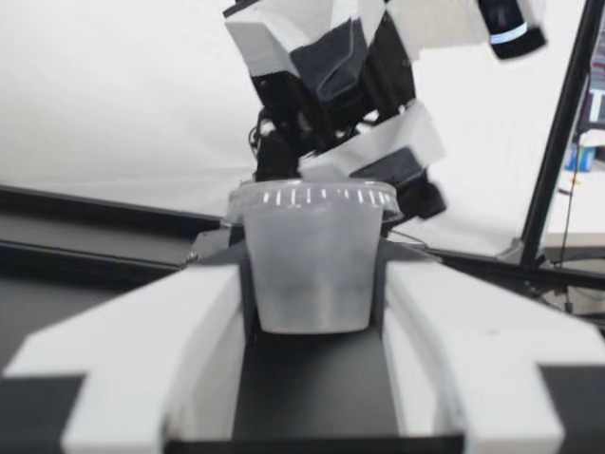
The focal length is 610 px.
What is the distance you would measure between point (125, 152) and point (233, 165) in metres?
0.151

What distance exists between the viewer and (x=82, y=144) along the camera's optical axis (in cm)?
83.6

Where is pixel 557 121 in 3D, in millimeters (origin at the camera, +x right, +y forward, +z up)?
(307, 719, 128)

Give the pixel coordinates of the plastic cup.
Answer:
[312, 274]

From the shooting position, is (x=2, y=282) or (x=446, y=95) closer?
(x=2, y=282)

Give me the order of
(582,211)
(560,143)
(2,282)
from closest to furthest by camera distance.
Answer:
(2,282) → (560,143) → (582,211)

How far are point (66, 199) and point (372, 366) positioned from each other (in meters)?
0.440

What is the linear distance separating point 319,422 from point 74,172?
1.904 ft

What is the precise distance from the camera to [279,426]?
0.405m

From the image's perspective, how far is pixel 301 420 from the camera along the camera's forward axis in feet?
1.363

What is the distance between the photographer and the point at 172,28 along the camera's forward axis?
79.4cm

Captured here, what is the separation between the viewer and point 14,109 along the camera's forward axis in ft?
2.619

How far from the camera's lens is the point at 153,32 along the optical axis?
0.792 metres

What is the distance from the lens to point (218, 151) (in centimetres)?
87.8

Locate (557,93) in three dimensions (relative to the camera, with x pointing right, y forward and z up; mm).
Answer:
(315, 740, 166)

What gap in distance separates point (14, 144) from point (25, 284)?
0.347 meters

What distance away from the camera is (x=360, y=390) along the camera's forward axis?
45.7cm

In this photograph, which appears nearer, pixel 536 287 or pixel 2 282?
pixel 2 282
